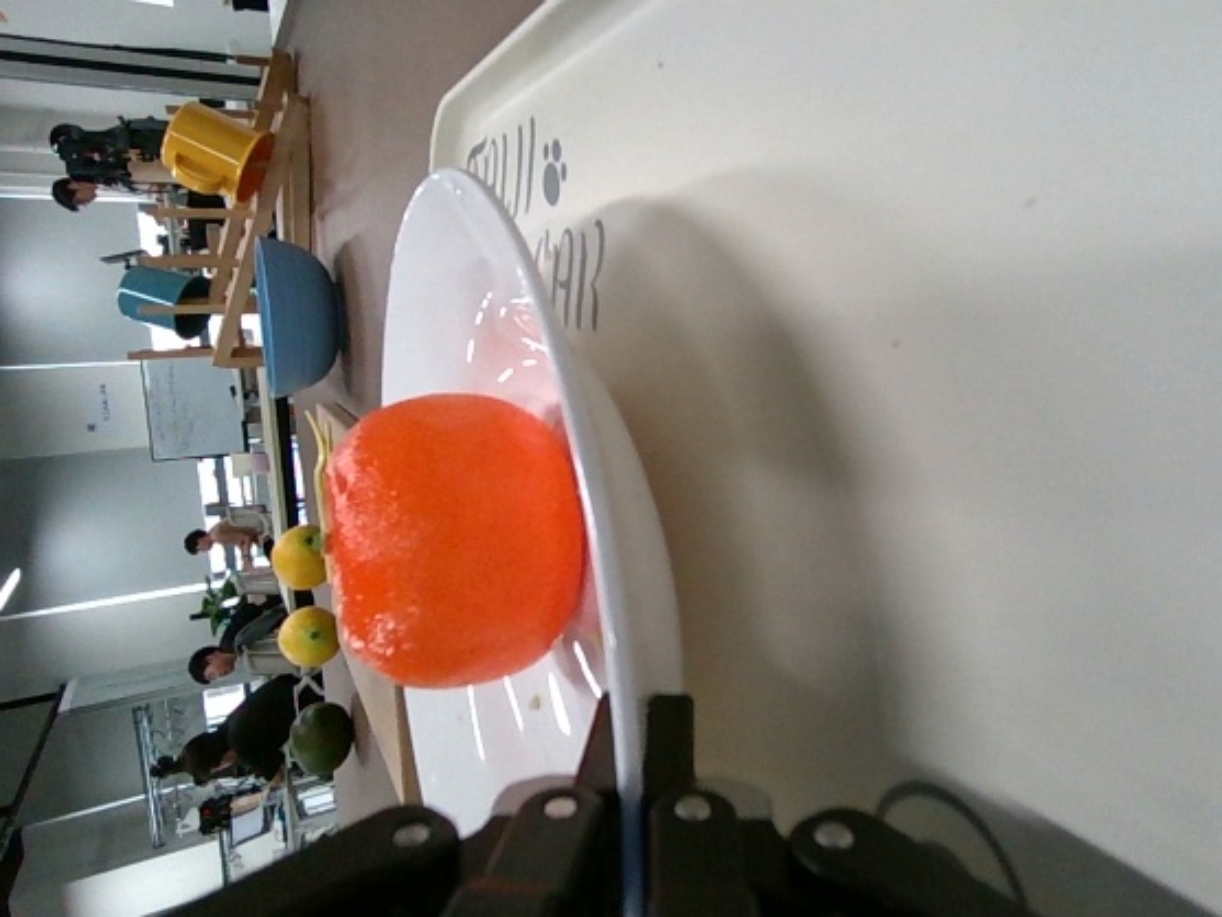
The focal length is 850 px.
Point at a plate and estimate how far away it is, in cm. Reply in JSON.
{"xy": [470, 323], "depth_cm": 25.8}
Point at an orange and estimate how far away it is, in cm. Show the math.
Location: (455, 545)
Opposite edges: (441, 396), (472, 682)
Apparent size = √((472 − 441)² + (682 − 396)²) = 288 px
Physical size ≈ 6.9 cm
Distance = focal length × physical size ÷ apparent size = 850 × 6.9 ÷ 288 = 20.4 cm
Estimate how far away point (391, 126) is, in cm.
45.9
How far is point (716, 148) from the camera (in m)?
0.176
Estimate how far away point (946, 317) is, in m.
0.126
